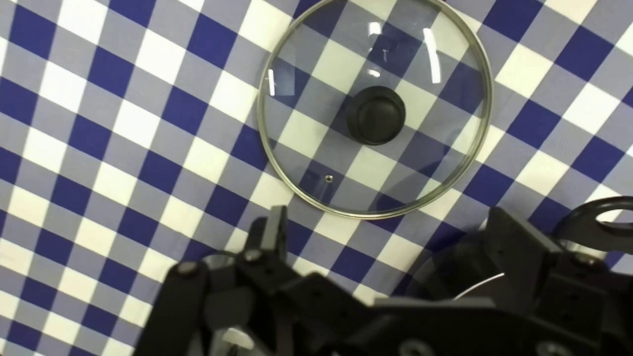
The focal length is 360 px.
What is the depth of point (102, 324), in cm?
51.6
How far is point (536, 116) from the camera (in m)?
0.408
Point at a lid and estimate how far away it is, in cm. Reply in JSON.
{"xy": [374, 116], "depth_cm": 36.0}
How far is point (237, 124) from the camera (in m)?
0.421
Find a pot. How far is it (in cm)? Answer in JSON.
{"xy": [457, 269], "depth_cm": 39.6}
